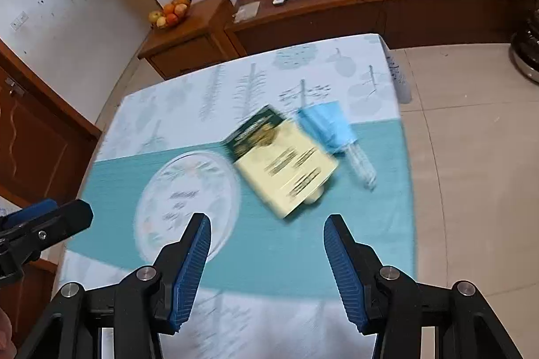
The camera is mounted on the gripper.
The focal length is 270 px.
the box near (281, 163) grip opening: 10.2cm
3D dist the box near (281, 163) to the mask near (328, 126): 8.6cm
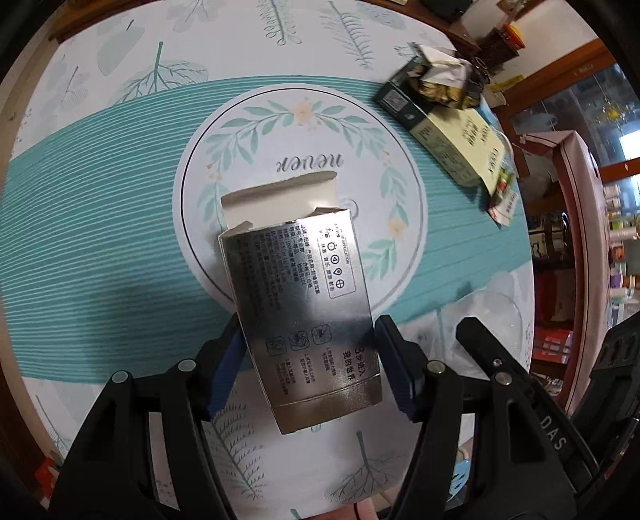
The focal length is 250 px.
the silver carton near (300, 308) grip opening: 5.8cm
